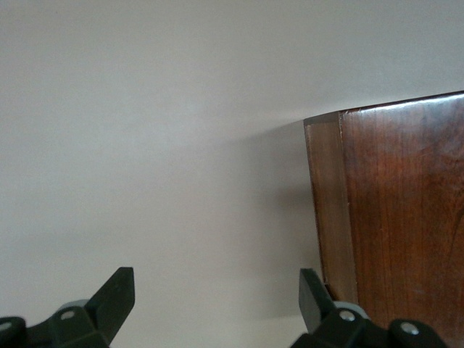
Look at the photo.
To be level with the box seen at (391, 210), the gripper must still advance 7.1 inches.
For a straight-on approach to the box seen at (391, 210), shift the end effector 8.0 inches right and 0.2 inches up.
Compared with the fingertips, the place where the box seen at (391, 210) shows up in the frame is higher.
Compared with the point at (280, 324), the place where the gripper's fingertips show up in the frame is higher.
